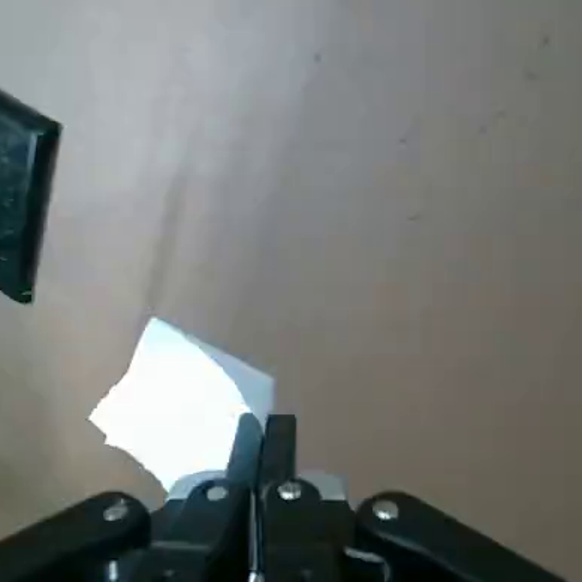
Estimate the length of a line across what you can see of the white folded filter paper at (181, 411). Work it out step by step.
Actual size ≈ 4.2 cm
Edge pixels: (146, 469), (220, 350)
Size in pixels = √((220 - 146)² + (469 - 350)²) = 140 px
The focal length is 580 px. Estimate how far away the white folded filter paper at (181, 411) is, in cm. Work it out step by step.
Depth = focal length × actual size / size in pixels = 580 × 4.2 / 140 = 17.4 cm
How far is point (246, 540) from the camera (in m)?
0.111
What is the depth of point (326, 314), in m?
0.457
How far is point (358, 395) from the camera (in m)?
0.462
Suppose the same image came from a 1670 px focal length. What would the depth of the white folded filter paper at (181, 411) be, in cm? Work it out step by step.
Depth = focal length × actual size / size in pixels = 1670 × 4.2 / 140 = 50.1 cm
